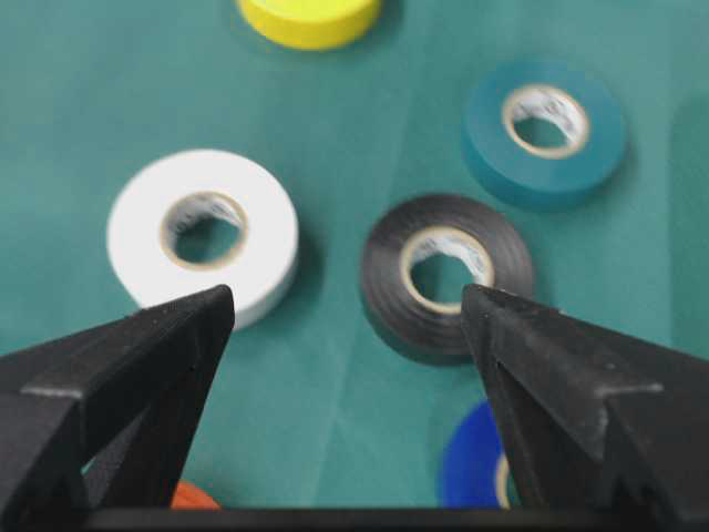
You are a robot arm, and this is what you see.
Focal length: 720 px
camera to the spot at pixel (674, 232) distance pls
31.6 cm
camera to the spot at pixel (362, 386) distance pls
28.6 cm
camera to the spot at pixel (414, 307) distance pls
27.9 cm
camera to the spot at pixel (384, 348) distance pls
29.3 cm
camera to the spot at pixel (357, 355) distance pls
29.1 cm
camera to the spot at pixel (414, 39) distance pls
35.5 cm
